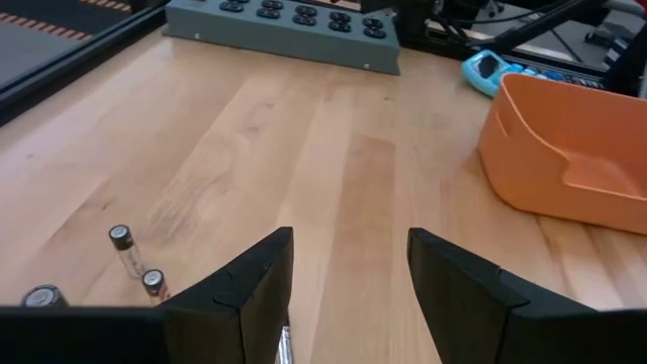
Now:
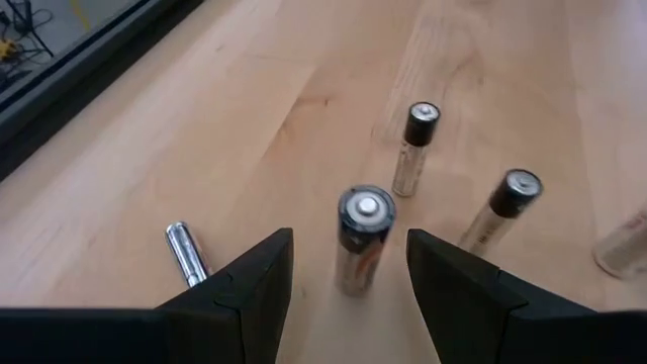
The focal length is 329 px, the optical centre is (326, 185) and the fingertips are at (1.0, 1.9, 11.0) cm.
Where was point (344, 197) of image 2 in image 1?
[27, 294]
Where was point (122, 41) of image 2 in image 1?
out of view
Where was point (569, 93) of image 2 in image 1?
[279, 202]
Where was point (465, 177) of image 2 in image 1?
[183, 264]
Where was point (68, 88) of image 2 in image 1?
out of view
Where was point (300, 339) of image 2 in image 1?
out of view
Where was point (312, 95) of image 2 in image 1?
[95, 201]
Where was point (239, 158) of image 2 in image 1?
[13, 254]
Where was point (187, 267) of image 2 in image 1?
out of view
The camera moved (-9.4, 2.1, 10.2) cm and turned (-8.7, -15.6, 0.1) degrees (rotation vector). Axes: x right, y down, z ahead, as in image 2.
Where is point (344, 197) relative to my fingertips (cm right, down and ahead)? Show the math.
Same point in image 1: (27, 294)
Lens distortion: small
With the camera's turn undone = (27, 294) rotated by (8.7, 15.6, -0.1) degrees = (167, 228)
Disparity in x = 167 - 344 = -177 px
Pixels from centre = 167 - 326 = -159 px
Depth = (focal length × move right - pixels from centre × move ahead) / disparity = (329 × (-9.4) - (-159) × 10.2) / (-177) = (-3092.6 - (-1621.8)) / (-177) = -1470.8 / (-177) = 8.3 cm
Right of the camera = (x - centre x) × depth / focal length = (344 - 326) × 8.3 / 329 = 0.5 cm
Down from the camera = (y - centre y) × depth / focal length = (197 - 185) × 8.3 / 329 = 0.3 cm
Offset = (right, down, depth) - fingertips = (0.5, 0.3, 8.3) - (1.0, 1.9, 11.0) = (-0.5, -1.6, -2.7) cm
Would the fingertips close on that exact spot? no
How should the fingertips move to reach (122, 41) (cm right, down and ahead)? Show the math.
Same point in image 1: out of view, so can't triangulate
Depth by eye ≈ 19.6 cm
Right of the camera ≈ -12.3 cm
Down from the camera ≈ -8.7 cm
Offset = (right, down, depth) - fingertips = (-12.3, -8.7, 19.6) - (1.0, 1.9, 11.0) = (-13.3, -10.6, 8.6) cm
Would the fingertips close on that exact spot? no
